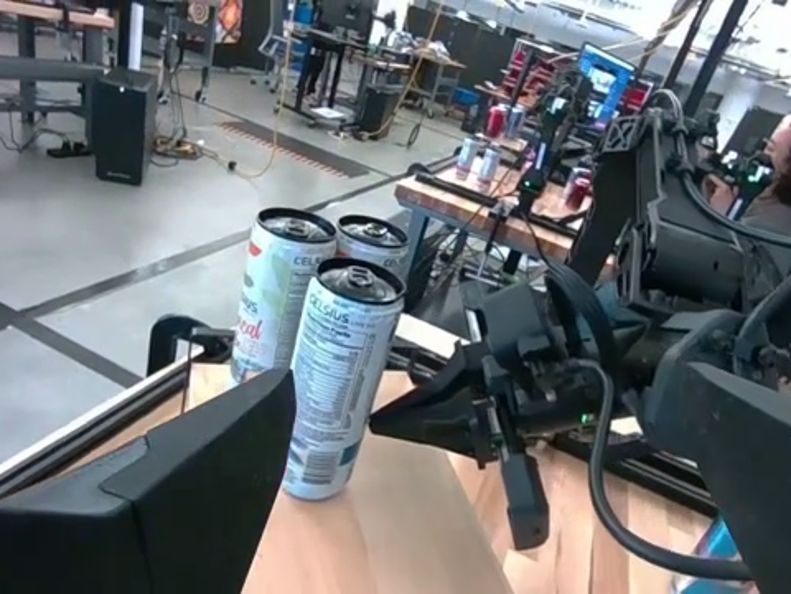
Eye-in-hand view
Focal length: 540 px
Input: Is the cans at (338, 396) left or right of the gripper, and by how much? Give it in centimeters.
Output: 7.0 cm to the left, roughly.
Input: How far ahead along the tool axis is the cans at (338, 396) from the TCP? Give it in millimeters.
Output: 186 mm more.
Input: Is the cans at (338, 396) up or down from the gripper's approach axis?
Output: Move down.
